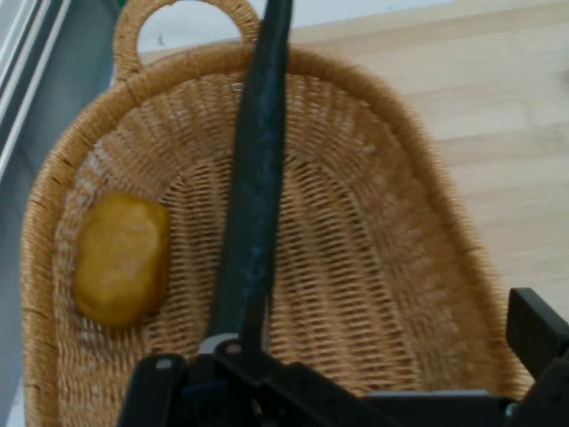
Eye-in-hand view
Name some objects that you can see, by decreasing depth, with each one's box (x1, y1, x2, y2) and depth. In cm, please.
- brown wicker basket: [21, 0, 525, 427], 36.2 cm
- yellow potato: [75, 193, 170, 327], 33.6 cm

